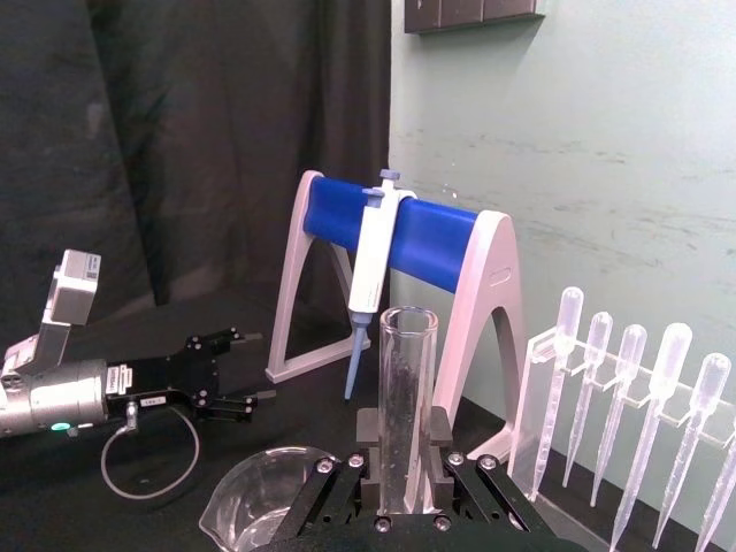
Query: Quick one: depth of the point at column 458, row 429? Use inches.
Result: 21.2 inches
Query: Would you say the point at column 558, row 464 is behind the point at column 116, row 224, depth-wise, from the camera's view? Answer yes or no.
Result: no
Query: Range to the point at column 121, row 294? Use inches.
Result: 31.0 inches
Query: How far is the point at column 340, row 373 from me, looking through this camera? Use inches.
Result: 25.4 inches
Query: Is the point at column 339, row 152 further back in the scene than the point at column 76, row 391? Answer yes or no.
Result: yes
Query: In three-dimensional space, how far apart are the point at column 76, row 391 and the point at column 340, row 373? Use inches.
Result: 13.3 inches
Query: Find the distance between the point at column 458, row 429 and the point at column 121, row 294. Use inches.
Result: 24.1 inches
